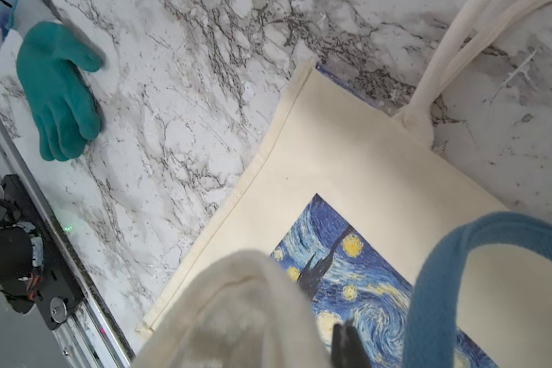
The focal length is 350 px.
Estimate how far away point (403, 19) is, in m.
0.28
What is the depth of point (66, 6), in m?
0.44
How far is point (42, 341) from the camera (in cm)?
45.9
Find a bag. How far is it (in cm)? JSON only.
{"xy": [347, 201], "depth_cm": 29.2}
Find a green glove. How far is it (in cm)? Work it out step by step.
Pixel: (63, 104)
Edges: (45, 21), (83, 150)
Apparent size = √((83 - 45)² + (150 - 21)²) = 134 px
Real size ≈ 16.3 cm
Distance from the camera = focal length · real size / apparent size = 350 · 16.3 / 134 = 42.6 cm
